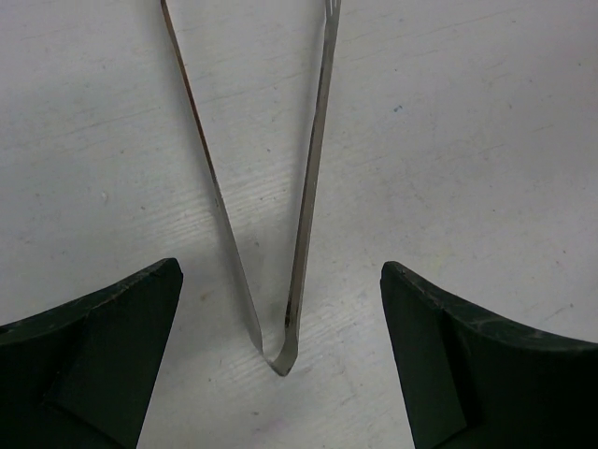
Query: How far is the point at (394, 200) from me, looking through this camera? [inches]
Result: 9.8
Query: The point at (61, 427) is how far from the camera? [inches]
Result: 3.1
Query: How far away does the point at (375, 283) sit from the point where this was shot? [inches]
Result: 9.5
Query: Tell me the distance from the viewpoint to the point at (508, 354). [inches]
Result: 2.4
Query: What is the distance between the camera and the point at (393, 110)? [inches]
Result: 10.0
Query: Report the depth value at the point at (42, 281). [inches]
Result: 7.6
